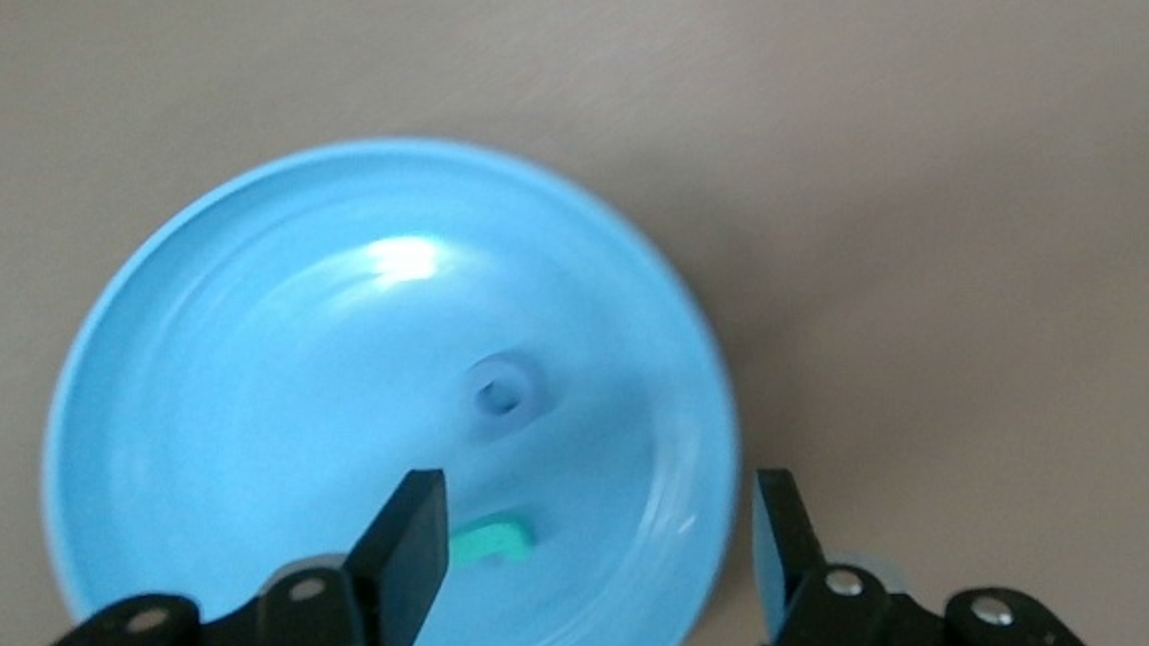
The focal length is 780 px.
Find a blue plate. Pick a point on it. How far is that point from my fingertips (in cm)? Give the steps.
Where the fingertips would meet: pixel (599, 503), depth ≈ 16.4 cm
Blue plate: pixel (243, 384), depth ≈ 24.0 cm
Forward = object depth - fingertip depth = 24.0 - 16.4 = 7.6 cm
Right of the fingertips ≈ -11.5 cm
Down from the fingertips ≈ -0.8 cm
Total distance = sqrt(forward^2 + right^2 + down^2) = sqrt(7.6^2 + (-11.5)^2 + (-0.8)^2) = 13.8 cm
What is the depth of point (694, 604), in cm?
23.4
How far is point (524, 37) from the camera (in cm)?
24.9
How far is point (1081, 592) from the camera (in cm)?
27.1
